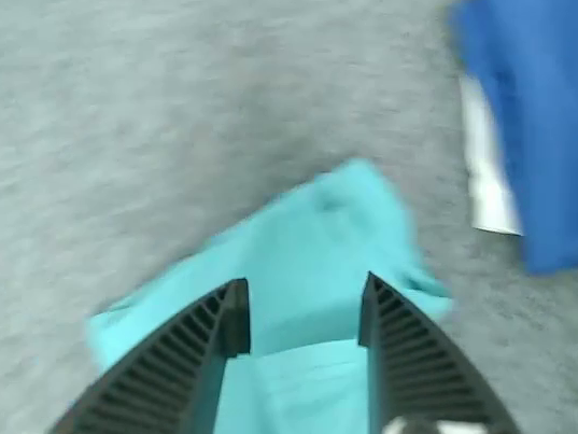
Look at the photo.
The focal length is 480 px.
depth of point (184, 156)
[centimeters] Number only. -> 29.3
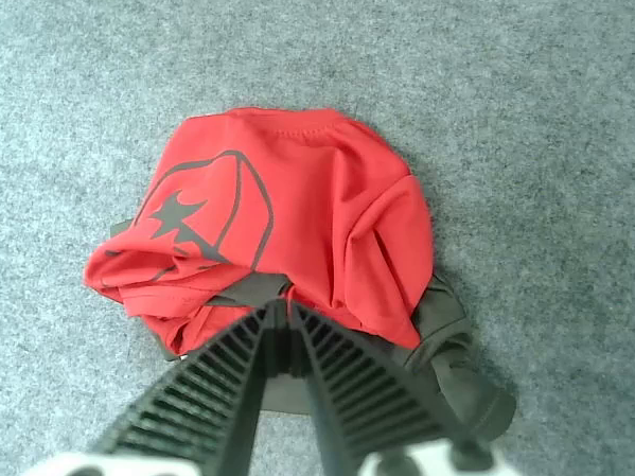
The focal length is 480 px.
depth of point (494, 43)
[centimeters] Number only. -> 32.1
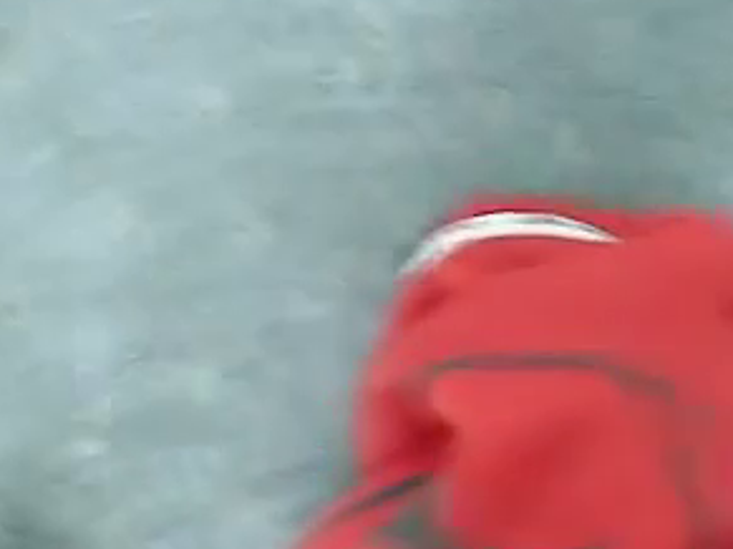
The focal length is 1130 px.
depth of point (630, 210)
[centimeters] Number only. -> 28.6
